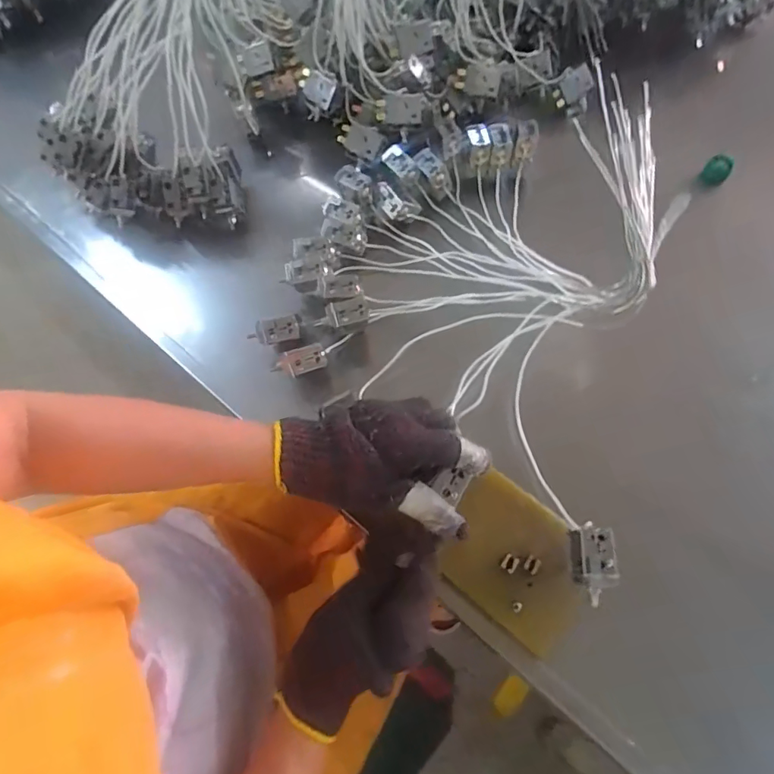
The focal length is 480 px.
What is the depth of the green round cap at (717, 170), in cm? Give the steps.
Edge pixels: (727, 155), (705, 187)
Real size ≈ 4.8 cm
Size in pixels = √((727 − 705)² + (187 − 155)²) = 39 px
Distance = focal length × real size / size in pixels = 480 × 4.8 / 39 = 59.1 cm
